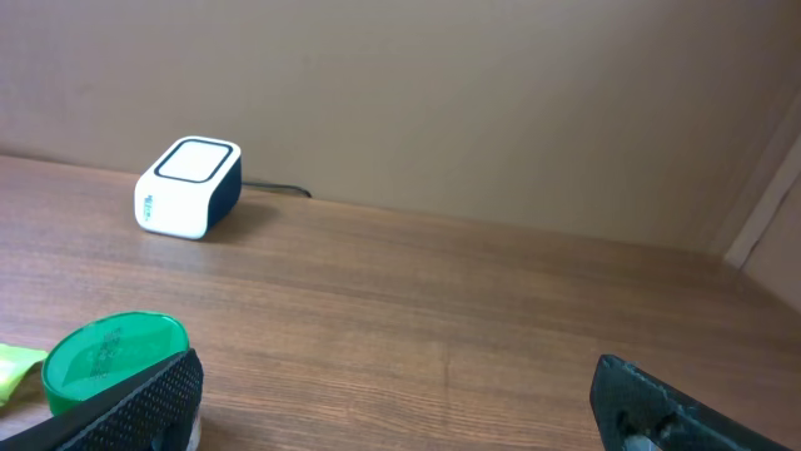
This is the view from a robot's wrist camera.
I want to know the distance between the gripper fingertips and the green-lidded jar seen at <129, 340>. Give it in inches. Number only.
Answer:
7.7
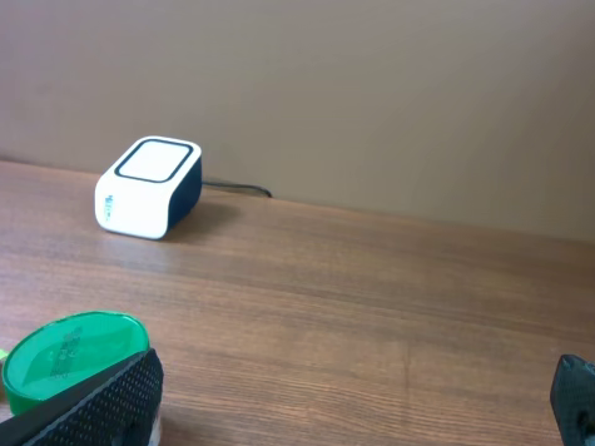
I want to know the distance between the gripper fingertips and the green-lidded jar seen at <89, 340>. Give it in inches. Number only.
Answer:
7.7
